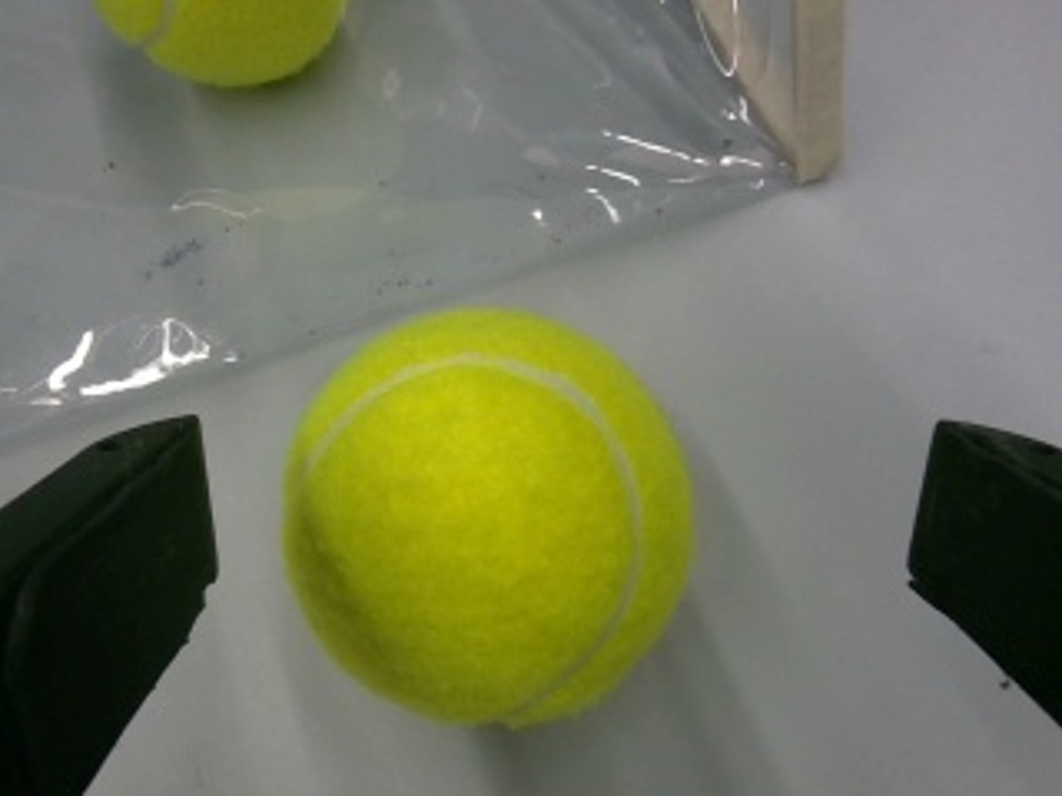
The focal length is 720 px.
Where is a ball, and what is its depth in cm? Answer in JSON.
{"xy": [489, 512], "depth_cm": 8.9}
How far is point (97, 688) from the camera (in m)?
0.062
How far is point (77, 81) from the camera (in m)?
0.203
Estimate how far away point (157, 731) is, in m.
0.142
